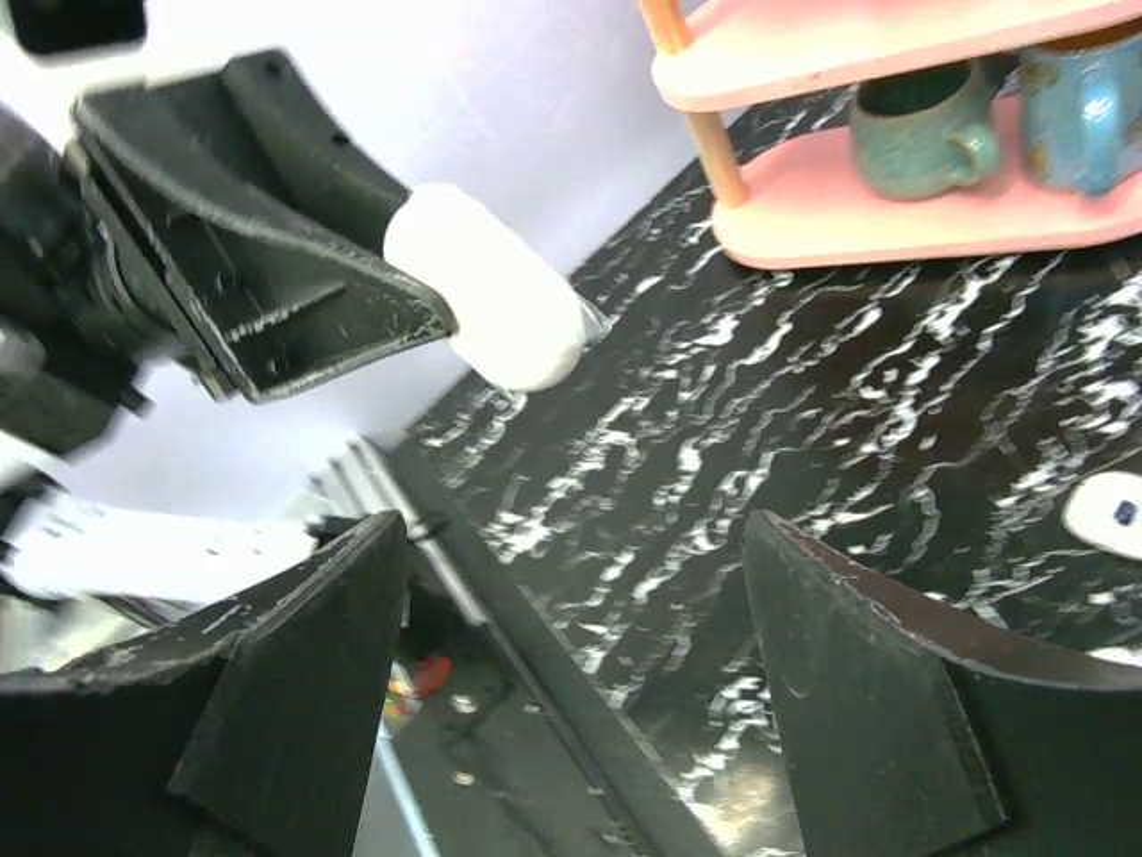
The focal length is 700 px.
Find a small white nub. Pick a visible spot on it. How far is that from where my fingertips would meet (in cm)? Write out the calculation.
Where the fingertips would meet: pixel (569, 527), depth ≈ 14.9 cm
Small white nub: pixel (521, 334), depth ≈ 19.4 cm
Forward = object depth - fingertip depth = 19.4 - 14.9 = 4.5 cm
Right of the fingertips ≈ -1.4 cm
Down from the fingertips ≈ -4.7 cm
Distance = √(forward² + right² + down²) = √(4.5² + (-1.4)² + (-4.7)²) = 6.7 cm
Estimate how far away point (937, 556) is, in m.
0.449
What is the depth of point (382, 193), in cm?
22.2
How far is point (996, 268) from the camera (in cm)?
55.0
